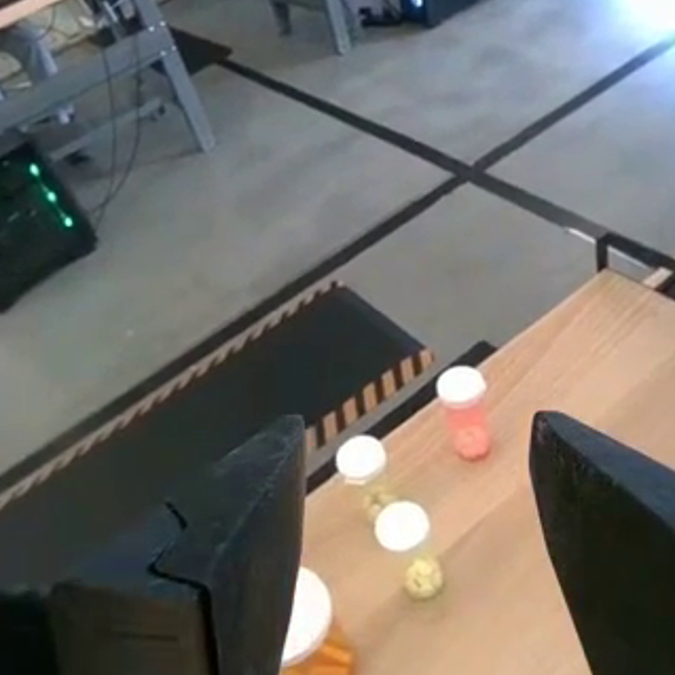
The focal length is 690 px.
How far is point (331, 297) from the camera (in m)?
2.059
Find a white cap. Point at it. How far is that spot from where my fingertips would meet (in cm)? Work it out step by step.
Where the fingertips would meet: pixel (417, 446), depth ≈ 11.0 cm
White cap: pixel (312, 608), depth ≈ 31.4 cm
Forward = object depth - fingertip depth = 31.4 - 11.0 = 20.4 cm
Right of the fingertips ≈ -2.9 cm
Down from the fingertips ≈ 11.0 cm
Straight-line distance = √(forward² + right² + down²) = √(20.4² + (-2.9)² + 11.0²) = 23.4 cm
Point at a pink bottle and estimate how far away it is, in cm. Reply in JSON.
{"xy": [462, 386], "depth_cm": 39.1}
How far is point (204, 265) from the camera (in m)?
2.365
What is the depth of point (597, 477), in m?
0.082
